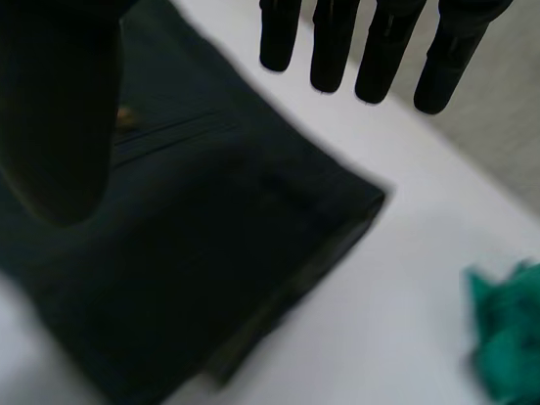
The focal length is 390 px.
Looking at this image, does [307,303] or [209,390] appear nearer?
[209,390]

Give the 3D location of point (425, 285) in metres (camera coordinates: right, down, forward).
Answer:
(0.124, 0.066, 0.310)

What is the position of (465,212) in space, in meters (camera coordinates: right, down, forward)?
(0.232, 0.012, 0.458)

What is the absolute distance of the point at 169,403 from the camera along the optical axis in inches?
6.33

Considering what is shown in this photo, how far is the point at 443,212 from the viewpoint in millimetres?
424

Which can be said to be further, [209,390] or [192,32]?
[192,32]

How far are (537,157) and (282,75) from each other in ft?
1.31

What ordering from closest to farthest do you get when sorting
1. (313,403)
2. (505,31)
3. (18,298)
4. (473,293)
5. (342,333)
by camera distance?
(18,298)
(313,403)
(342,333)
(473,293)
(505,31)

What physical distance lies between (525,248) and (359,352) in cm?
36.8

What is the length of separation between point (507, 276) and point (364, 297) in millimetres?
224

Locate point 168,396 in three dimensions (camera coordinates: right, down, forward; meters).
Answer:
(-0.042, 0.081, 0.161)

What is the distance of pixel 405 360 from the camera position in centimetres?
24.3

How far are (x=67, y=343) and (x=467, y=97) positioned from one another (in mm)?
608

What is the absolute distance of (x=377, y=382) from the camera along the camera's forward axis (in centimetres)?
22.1

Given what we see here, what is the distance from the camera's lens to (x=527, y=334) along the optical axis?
254 millimetres

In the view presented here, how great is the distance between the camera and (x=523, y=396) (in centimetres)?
23.5

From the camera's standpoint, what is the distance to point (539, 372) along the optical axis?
9.26 inches

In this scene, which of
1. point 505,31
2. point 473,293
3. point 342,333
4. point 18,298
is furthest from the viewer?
point 505,31

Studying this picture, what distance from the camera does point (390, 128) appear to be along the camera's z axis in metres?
0.53

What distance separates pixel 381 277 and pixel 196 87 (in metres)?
0.21

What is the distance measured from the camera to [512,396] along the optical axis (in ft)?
0.77

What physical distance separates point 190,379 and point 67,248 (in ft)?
0.28

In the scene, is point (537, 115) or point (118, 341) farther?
point (537, 115)
